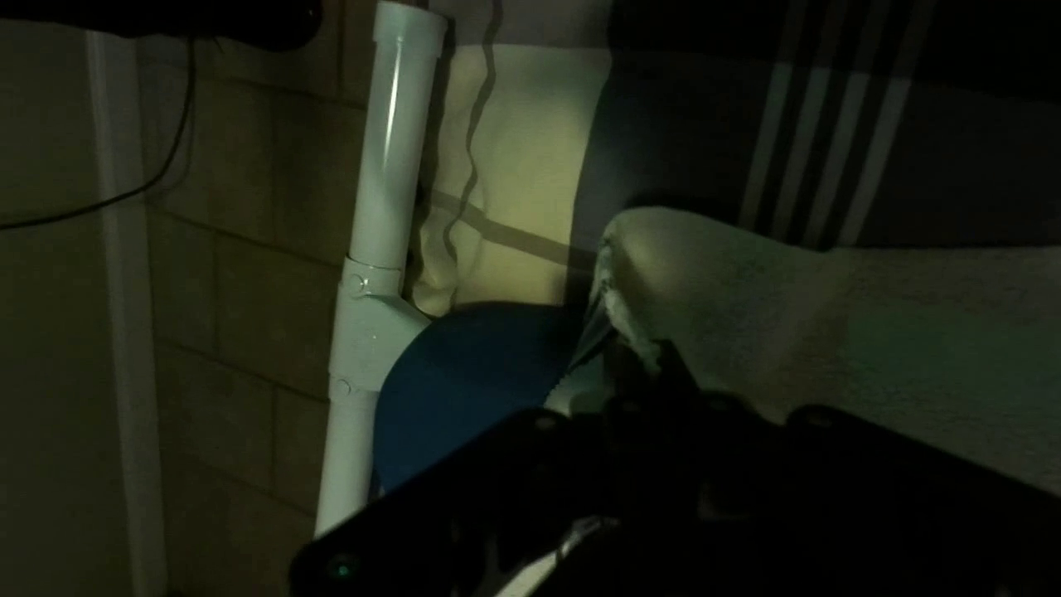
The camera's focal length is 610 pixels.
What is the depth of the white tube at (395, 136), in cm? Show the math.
Physical span ≈ 2.7 cm
Opposite edges: (364, 131), (422, 141)
Apparent span = √((422 − 364)² + (141 − 131)²) = 59 px
Distance = focal length × physical span / apparent span = 610 × 2.7 / 59 = 27.9 cm
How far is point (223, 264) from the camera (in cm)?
125.8
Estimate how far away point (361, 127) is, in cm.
104.1
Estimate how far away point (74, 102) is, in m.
1.114
